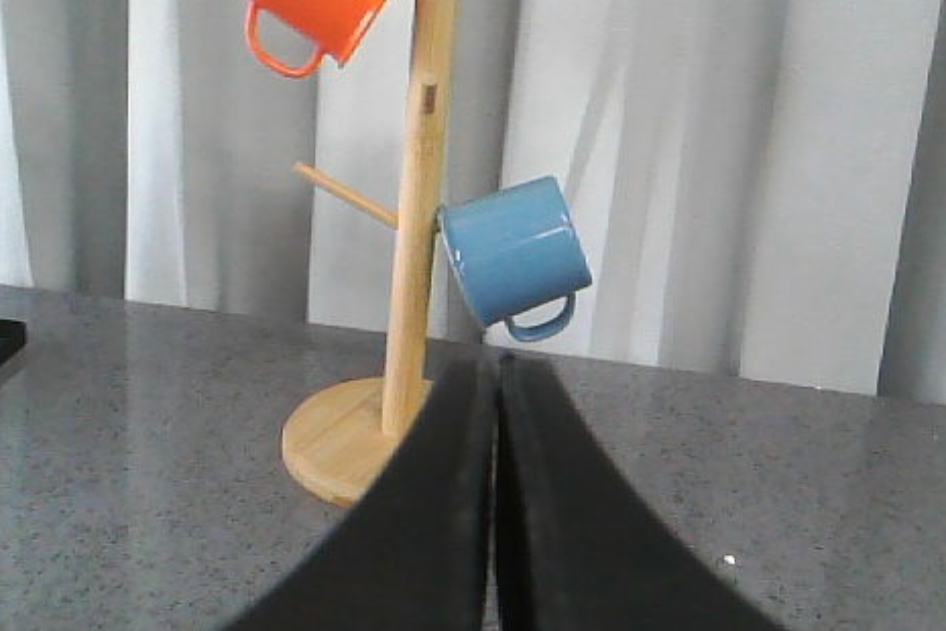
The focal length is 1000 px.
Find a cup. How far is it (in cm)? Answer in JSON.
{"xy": [513, 253], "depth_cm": 52.2}
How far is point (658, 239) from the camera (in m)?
0.693
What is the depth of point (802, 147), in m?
0.656
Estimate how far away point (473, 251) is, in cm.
52.1
